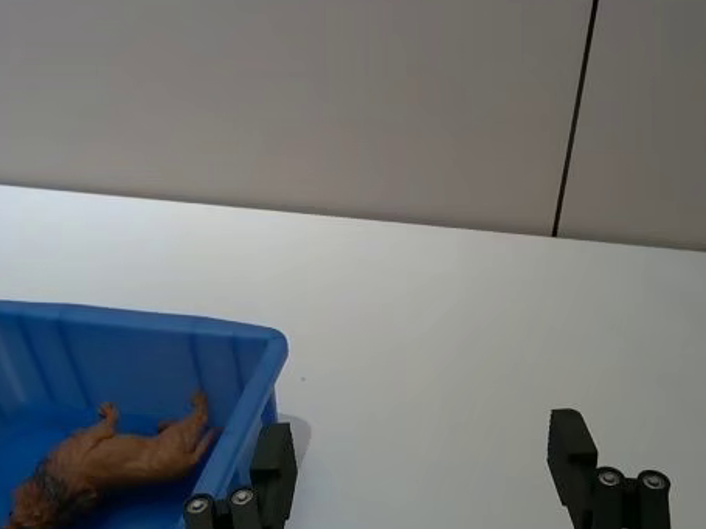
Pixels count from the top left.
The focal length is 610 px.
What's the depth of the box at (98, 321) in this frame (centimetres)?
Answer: I'd say 33.2 centimetres.
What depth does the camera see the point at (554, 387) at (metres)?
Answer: Depth: 0.380 metres.
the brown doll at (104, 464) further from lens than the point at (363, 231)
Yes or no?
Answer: No.
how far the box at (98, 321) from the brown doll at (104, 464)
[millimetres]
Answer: The distance is about 74 millimetres.
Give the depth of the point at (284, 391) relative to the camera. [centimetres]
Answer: Looks like 38.5 centimetres.
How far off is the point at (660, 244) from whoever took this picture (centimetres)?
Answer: Roughly 52.2 centimetres.
